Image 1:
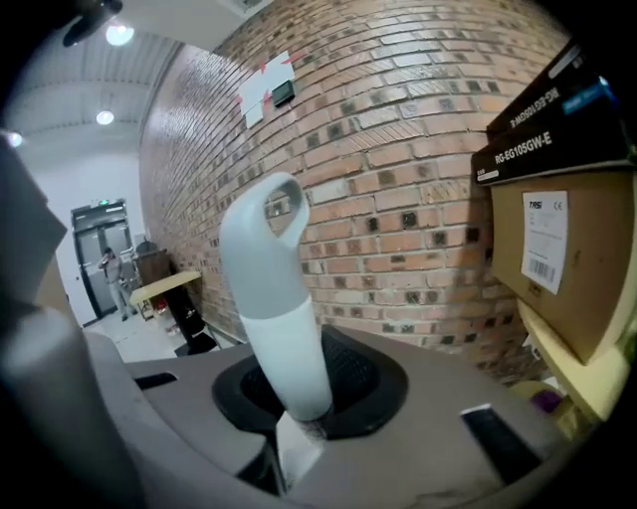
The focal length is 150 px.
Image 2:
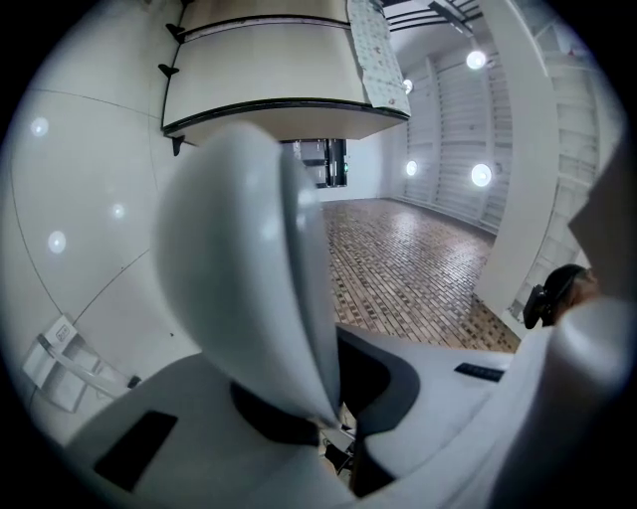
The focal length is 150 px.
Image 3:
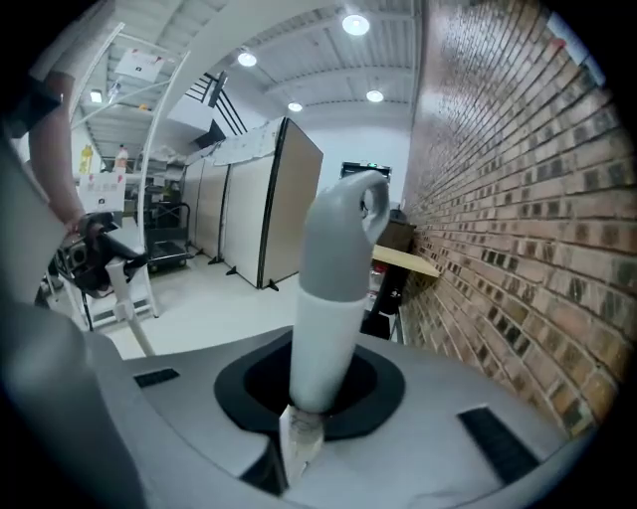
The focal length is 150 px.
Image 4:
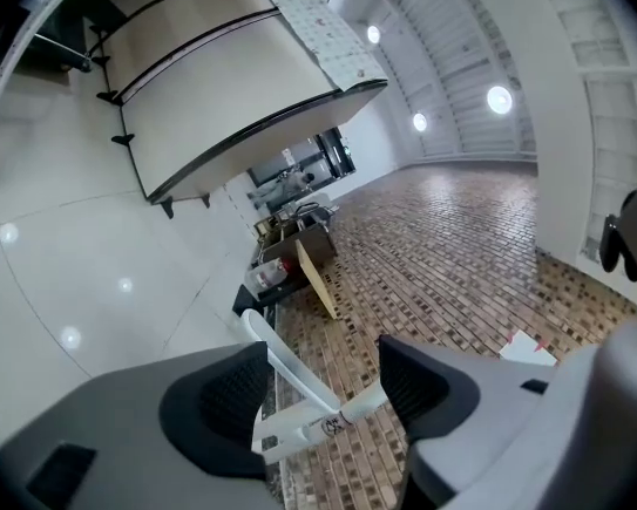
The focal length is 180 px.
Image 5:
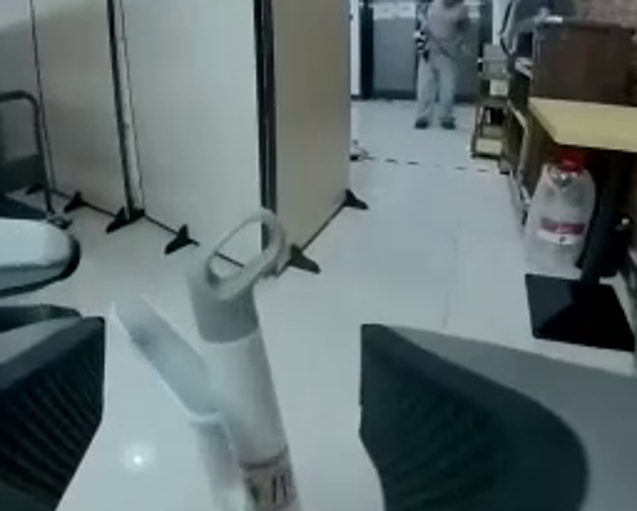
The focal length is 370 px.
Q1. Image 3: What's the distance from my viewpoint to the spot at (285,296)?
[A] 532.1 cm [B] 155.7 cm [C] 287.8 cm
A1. [B]

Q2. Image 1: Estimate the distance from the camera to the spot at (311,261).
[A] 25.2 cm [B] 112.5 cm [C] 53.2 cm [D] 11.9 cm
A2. [C]

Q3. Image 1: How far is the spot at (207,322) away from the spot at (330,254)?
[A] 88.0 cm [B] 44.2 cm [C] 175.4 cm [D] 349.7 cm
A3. [C]

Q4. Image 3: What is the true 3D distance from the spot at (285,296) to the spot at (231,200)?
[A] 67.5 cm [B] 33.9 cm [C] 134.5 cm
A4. [C]

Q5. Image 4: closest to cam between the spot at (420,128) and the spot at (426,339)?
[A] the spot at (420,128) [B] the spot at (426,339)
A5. [B]

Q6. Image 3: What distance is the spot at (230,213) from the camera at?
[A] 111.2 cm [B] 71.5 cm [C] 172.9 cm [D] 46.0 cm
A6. [C]

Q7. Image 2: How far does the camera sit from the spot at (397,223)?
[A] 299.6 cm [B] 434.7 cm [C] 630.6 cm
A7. [A]

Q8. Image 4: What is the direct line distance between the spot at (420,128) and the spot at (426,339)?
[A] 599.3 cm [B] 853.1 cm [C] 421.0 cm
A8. [A]

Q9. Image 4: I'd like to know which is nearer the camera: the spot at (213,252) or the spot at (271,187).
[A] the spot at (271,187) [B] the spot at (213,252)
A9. [B]

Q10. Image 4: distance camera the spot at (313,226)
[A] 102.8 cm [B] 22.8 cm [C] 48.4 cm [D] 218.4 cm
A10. [D]

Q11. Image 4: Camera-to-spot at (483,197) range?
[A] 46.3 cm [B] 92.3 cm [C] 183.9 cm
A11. [C]

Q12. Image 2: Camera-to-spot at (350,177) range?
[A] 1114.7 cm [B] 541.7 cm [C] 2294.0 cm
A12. [B]

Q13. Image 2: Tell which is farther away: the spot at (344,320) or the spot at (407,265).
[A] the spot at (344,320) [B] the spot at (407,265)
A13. [B]

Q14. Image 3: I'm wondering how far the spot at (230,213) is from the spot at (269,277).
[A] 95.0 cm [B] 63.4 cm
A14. [A]

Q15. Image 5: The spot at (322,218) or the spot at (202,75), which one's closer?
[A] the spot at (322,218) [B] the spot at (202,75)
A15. [B]

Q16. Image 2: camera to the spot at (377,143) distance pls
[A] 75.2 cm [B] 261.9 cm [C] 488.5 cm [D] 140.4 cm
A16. [C]

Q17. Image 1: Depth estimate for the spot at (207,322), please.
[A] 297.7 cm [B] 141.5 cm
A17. [B]

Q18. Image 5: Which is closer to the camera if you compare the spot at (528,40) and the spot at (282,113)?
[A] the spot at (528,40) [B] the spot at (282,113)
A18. [B]

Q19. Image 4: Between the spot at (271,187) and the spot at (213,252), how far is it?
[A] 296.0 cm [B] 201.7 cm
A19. [A]

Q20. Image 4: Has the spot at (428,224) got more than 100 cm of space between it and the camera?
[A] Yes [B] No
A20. [A]

